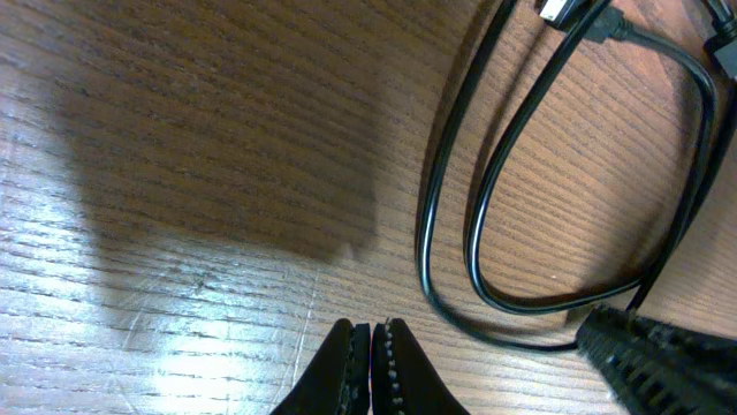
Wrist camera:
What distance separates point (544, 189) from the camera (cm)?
About 13.8 centimetres

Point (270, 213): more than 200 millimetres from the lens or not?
No

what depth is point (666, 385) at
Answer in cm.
About 13.6 centimetres

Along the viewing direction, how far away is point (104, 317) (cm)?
About 9.2 centimetres

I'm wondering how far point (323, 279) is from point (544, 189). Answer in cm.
About 8.7 centimetres

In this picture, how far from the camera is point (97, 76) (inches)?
About 3.0 inches

